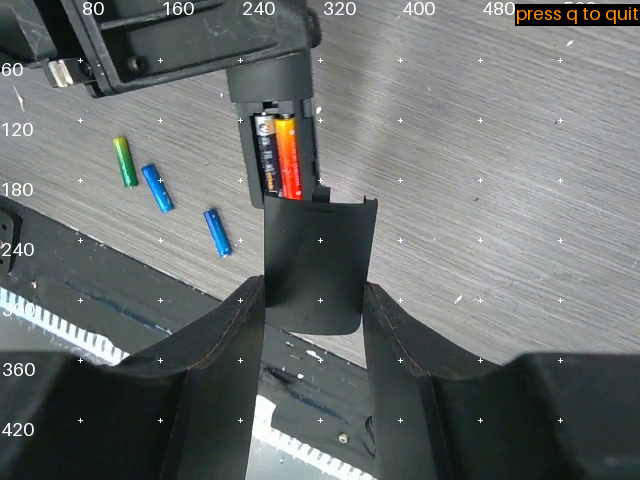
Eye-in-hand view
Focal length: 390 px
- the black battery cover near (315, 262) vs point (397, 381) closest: point (397, 381)
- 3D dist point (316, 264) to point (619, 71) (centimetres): 25
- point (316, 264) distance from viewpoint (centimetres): 14
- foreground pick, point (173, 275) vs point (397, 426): point (397, 426)
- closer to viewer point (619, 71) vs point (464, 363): point (464, 363)
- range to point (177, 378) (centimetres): 5
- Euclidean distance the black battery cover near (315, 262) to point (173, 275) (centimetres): 27
